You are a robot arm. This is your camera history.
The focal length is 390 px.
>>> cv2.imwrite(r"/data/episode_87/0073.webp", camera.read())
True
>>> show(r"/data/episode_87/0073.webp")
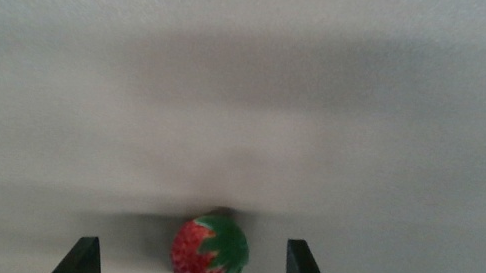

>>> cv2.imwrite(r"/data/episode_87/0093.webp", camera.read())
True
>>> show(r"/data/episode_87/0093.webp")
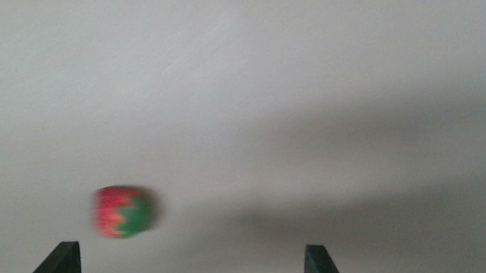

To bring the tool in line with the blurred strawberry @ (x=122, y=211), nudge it left.
